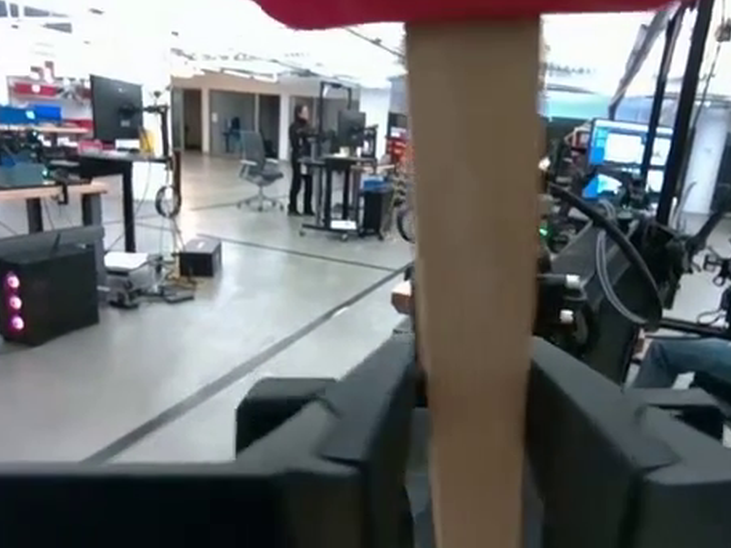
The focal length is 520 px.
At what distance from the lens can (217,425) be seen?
8.588ft

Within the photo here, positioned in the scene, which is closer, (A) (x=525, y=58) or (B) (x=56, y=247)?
(A) (x=525, y=58)

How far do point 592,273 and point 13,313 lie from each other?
3700mm

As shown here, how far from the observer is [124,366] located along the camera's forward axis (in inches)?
124.23

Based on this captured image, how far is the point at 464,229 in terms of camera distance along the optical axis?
0.080m

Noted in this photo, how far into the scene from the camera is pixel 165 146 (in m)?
4.371

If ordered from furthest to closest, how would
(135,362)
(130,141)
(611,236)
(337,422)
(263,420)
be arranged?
1. (130,141)
2. (135,362)
3. (611,236)
4. (263,420)
5. (337,422)

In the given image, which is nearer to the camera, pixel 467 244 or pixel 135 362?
pixel 467 244

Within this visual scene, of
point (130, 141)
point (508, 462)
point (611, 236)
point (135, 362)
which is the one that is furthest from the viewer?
point (130, 141)

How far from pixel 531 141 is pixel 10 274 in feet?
12.409

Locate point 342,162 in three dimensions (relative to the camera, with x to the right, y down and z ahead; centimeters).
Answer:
(-23.4, -121.0, 571.5)

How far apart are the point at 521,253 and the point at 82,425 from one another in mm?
2913

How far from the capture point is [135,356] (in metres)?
3.276

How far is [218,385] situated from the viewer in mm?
2991

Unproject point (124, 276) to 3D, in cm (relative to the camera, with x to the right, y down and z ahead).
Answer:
(-180.6, 2.0, 411.6)

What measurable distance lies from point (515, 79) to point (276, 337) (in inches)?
144.80

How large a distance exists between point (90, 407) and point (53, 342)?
0.944 meters

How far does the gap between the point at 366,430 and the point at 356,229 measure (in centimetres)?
618.0

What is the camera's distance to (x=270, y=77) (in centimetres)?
558.7

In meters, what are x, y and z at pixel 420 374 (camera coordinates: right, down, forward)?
(0.010, 0.019, 0.096)

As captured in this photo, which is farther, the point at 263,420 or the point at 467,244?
the point at 263,420

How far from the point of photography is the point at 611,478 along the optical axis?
6.3 cm

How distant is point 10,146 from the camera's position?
11.540 feet
